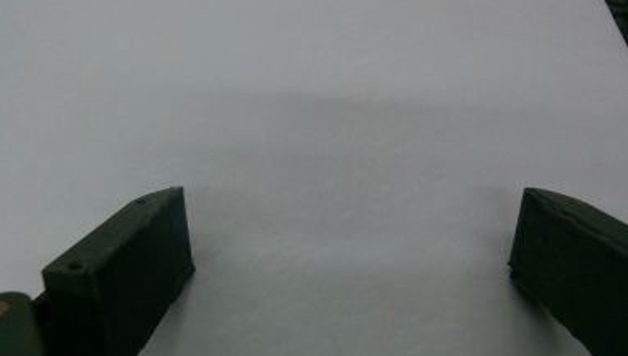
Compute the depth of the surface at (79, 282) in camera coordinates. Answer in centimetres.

Depth: 5.6 cm.

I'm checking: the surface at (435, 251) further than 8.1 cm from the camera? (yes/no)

yes

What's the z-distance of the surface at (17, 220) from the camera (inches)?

That's 4.5 in.

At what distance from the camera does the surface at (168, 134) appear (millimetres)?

Depth: 129 mm.

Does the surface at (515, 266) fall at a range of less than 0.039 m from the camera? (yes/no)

no

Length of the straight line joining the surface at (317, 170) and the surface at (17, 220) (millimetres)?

That's roughly 97 mm.

